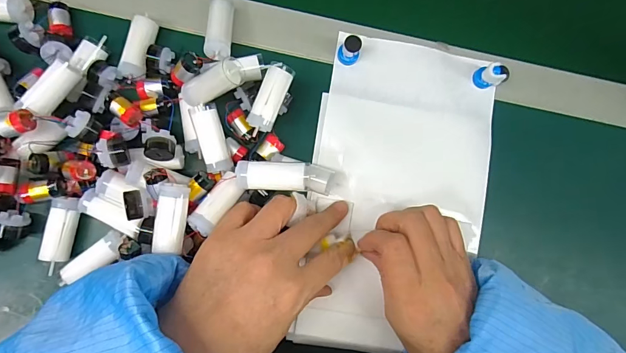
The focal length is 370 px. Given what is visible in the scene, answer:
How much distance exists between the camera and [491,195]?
0.325 metres

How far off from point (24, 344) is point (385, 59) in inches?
13.02

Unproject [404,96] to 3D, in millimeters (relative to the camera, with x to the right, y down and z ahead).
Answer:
(82, -72, 329)

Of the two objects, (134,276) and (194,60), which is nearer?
(134,276)

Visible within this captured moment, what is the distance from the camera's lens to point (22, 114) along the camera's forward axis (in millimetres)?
255

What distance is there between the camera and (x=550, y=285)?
327 millimetres

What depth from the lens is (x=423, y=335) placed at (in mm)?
246

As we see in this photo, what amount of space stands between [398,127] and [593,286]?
22.8 centimetres

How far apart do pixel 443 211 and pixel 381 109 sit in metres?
0.106

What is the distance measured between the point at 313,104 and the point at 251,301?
0.569ft

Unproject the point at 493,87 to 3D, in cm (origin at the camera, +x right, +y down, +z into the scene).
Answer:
(16.6, -8.2, 33.8)

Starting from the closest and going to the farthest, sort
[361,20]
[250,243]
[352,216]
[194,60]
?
1. [250,243]
2. [194,60]
3. [352,216]
4. [361,20]

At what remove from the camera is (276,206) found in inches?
10.32

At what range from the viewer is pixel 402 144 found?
0.329 meters

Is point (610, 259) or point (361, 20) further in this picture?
point (361, 20)

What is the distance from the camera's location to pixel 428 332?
0.807 feet

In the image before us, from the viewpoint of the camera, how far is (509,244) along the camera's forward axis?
326 mm

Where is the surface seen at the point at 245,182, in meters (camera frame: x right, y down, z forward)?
(-0.048, 0.004, 0.258)

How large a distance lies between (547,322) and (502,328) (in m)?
0.038

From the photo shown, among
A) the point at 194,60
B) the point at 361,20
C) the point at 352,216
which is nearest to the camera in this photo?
the point at 194,60

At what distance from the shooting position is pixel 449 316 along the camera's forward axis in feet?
0.813

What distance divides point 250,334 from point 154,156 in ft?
0.483
